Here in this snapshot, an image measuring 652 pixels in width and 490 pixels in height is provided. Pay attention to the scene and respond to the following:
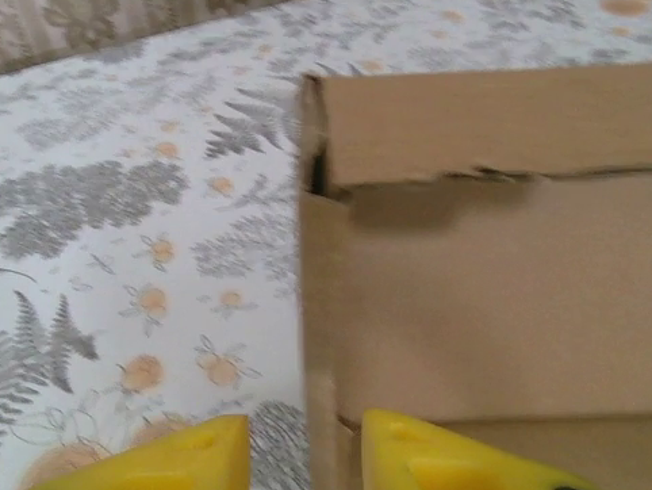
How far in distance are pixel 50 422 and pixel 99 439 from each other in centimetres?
2.6

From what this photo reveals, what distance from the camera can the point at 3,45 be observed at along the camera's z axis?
457 mm

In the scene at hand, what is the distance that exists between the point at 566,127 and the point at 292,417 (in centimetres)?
17.2

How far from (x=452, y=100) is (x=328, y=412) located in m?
0.08

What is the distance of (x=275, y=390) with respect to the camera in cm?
24.0

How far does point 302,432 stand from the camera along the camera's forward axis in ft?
0.74

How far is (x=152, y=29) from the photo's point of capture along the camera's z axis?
511 millimetres

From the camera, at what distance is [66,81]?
42.7 cm

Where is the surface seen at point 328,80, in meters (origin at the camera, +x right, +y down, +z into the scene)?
(0.000, -0.039, 0.125)

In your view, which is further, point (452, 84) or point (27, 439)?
point (27, 439)

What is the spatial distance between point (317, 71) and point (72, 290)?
26.1cm

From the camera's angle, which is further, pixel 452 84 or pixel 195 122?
pixel 195 122

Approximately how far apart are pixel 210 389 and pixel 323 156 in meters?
0.17

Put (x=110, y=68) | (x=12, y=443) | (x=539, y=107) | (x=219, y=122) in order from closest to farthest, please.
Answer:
(x=539, y=107) < (x=12, y=443) < (x=219, y=122) < (x=110, y=68)

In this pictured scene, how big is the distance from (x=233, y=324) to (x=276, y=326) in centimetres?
2.2

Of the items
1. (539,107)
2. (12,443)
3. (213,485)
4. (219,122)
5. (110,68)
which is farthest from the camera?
(110,68)

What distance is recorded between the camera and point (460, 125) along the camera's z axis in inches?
4.16

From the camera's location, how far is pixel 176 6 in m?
0.51

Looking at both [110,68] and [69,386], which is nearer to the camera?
[69,386]

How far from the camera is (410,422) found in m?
0.09

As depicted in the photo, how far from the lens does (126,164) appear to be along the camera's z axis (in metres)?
0.35

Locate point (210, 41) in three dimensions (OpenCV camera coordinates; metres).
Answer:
(-0.105, -0.185, 0.470)

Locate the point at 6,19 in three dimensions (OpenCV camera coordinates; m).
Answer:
(-0.283, -0.200, 0.445)
